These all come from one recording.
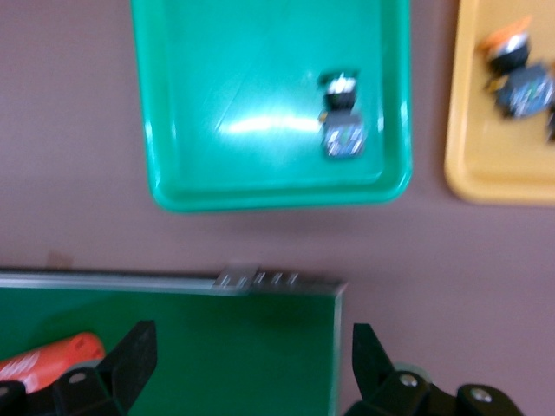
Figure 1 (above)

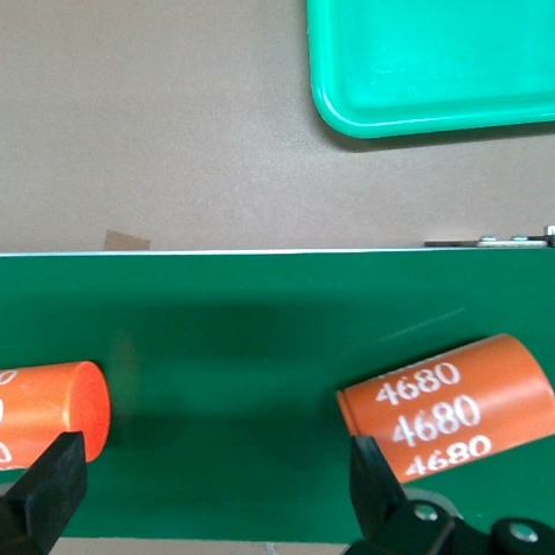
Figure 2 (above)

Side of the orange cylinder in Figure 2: right.
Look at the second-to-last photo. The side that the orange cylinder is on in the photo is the left.
